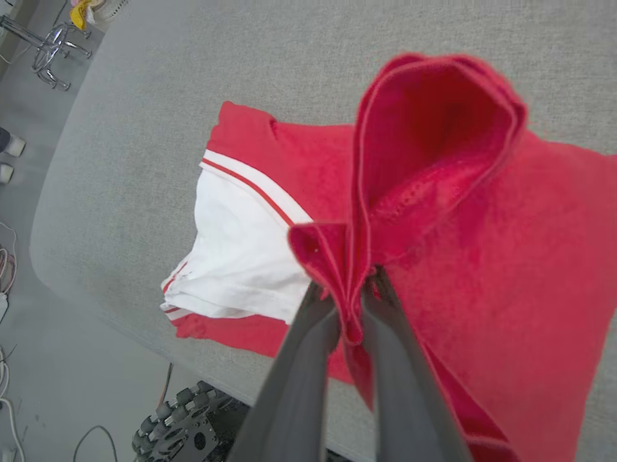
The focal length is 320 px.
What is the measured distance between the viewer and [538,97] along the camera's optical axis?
164 millimetres

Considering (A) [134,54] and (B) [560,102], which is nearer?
(B) [560,102]

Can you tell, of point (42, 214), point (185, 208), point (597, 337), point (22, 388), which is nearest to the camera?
point (597, 337)

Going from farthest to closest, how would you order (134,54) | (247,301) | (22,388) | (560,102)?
(22,388), (134,54), (247,301), (560,102)

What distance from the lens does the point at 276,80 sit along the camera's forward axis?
0.894ft

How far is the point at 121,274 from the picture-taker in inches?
13.95

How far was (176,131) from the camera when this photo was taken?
33.4 centimetres

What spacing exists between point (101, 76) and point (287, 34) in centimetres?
36.0

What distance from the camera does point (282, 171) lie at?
0.23m

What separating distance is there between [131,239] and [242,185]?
0.586 feet

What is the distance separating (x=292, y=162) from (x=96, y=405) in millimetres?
1251

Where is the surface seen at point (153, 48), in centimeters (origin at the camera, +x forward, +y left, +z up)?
(40.8, 19.5, 23.1)

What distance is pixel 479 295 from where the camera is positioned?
159mm

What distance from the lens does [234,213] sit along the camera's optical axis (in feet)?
0.79

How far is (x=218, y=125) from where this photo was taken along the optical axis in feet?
0.90

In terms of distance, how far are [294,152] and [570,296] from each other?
0.610ft

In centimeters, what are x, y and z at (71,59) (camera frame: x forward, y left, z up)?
(170.2, 123.8, 90.1)

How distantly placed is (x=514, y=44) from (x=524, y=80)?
2.7 centimetres

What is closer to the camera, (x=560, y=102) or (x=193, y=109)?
(x=560, y=102)

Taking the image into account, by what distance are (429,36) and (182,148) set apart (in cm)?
24.3

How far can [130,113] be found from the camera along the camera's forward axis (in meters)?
0.40

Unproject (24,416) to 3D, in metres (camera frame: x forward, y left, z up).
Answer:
(1.285, 1.123, -0.737)

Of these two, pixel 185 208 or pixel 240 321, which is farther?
pixel 185 208
